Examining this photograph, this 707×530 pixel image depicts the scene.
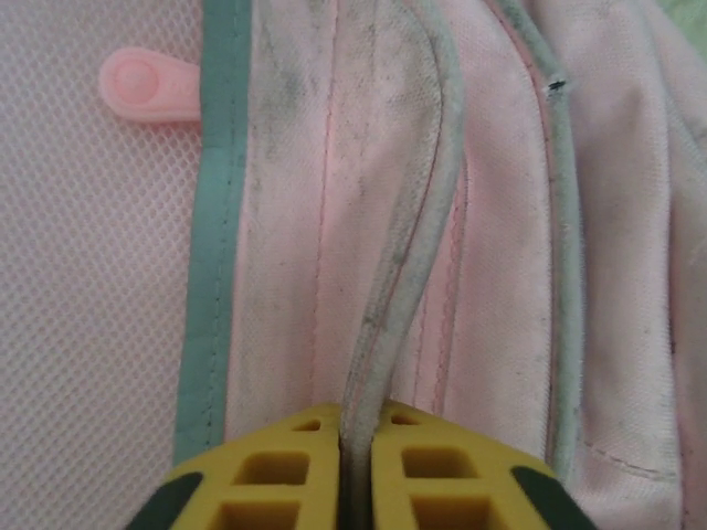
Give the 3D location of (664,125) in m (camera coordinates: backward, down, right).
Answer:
(-0.098, -0.031, 0.072)

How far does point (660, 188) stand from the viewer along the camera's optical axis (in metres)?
0.098

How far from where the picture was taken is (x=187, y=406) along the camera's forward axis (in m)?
0.084

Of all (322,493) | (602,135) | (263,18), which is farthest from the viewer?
(602,135)

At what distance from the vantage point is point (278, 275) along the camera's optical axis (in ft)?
0.287

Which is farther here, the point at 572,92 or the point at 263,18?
the point at 572,92

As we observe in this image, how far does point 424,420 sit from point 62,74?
0.096 meters

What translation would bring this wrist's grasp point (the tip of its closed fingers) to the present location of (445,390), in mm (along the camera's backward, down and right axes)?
(-5, -5, 21)

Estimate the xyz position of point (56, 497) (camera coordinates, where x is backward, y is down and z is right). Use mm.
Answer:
(-83, 46, -57)

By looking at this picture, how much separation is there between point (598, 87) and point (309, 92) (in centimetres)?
6.8

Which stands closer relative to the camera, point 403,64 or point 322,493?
point 322,493

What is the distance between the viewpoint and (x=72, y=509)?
0.275ft

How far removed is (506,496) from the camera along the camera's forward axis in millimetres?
57

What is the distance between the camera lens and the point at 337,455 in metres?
0.069

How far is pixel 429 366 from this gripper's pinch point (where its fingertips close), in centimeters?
2.1

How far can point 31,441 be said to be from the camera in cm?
8.2

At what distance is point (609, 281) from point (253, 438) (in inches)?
3.54

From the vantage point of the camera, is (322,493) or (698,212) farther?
(698,212)

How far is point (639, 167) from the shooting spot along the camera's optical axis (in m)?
0.099

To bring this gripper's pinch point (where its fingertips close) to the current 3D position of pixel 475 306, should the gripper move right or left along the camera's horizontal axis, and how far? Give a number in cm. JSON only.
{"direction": "right", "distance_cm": 2.8}

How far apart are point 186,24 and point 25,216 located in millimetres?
48

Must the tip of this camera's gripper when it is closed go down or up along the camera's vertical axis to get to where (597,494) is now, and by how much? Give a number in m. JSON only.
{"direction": "down", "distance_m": 0.021}

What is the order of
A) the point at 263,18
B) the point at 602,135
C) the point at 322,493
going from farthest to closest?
the point at 602,135, the point at 263,18, the point at 322,493

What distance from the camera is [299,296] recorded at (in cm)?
9.0

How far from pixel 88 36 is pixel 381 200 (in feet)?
0.215

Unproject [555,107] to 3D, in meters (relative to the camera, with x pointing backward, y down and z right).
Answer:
(-0.096, -0.035, 0.046)
